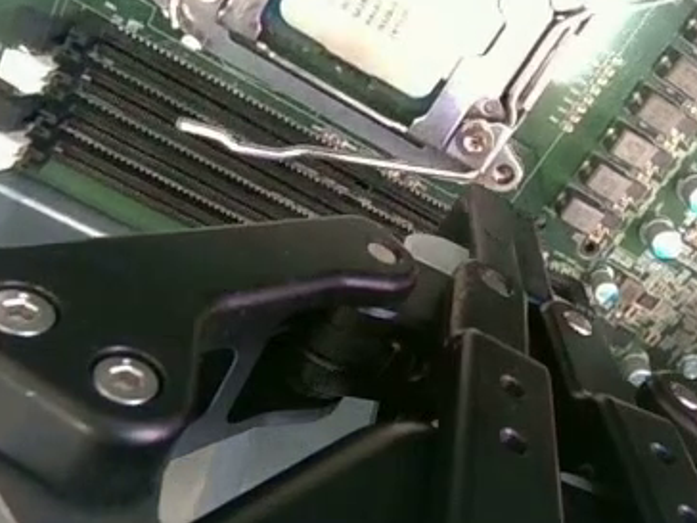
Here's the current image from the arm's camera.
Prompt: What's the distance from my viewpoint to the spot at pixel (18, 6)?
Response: approximately 183 mm

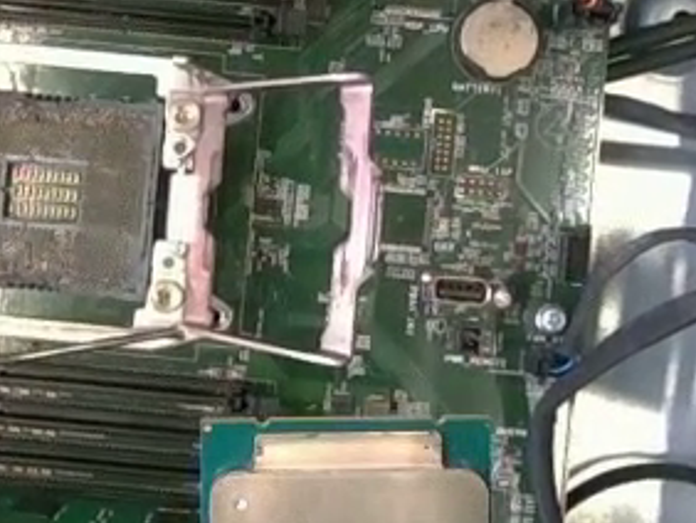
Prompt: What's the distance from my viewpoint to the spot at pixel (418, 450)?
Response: approximately 155 mm

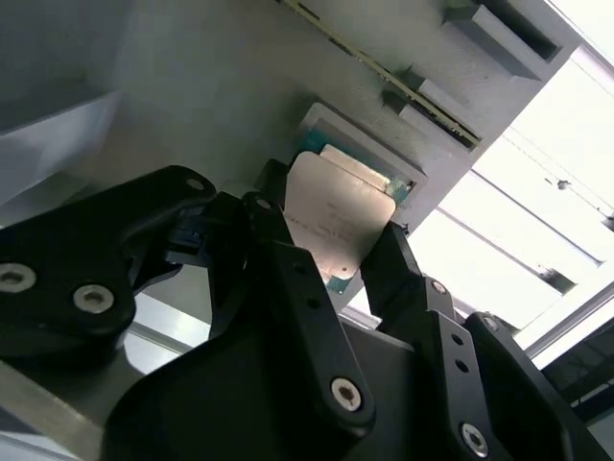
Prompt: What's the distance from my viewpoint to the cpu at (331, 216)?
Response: approximately 142 mm

